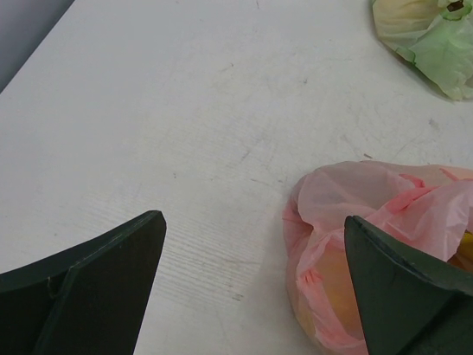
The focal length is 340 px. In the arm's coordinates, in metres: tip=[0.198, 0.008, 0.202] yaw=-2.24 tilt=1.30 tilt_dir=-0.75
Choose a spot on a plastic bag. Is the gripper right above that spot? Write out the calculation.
Plastic bag: at (455, 22)
Going straight down, the gripper lands at: (205, 276)
Offset right in the image ~ 0.285 m
Offset up in the image ~ 0.321 m
Image right, in the arm's axes = (cos(yaw), sin(yaw)) = (cos(-2.24), sin(-2.24)) = (-0.620, -0.784)
Image up, in the arm's axes = (-sin(yaw), cos(yaw)) = (0.784, -0.620)
Move = offset right * image right + offset up * image up = 0.285 * (-0.620, -0.784) + 0.321 * (0.784, -0.620) = (0.075, -0.422) m
Target = tip + move = (0.198, 0.008) + (0.075, -0.422) = (0.273, -0.414) m
Distance to move = sqrt(0.075**2 + (-0.422)**2) = 0.429 m
Lined up (within 0.02 m)? 0.429 >= 0.02, so no
